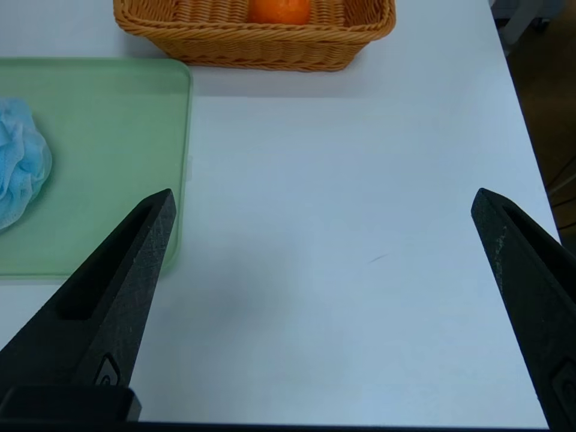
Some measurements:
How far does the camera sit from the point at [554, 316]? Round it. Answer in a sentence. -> The point at [554, 316] lies at roughly 3 in from the camera.
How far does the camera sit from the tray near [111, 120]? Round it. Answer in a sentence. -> The tray near [111, 120] lies at roughly 17 in from the camera.
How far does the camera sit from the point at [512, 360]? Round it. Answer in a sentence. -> The point at [512, 360] lies at roughly 14 in from the camera.
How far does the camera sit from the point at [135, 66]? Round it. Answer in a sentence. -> The point at [135, 66] lies at roughly 19 in from the camera.
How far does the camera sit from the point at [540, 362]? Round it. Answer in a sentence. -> The point at [540, 362] lies at roughly 3 in from the camera.
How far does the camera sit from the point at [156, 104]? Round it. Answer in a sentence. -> The point at [156, 104] lies at roughly 18 in from the camera.
